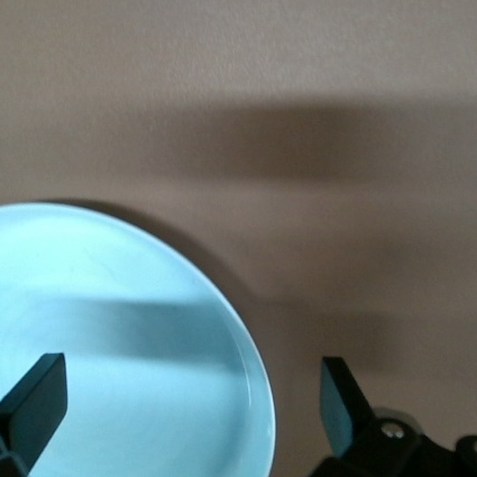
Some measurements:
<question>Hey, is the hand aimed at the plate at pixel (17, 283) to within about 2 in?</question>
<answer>no</answer>
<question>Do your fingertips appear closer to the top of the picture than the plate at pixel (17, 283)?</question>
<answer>no</answer>
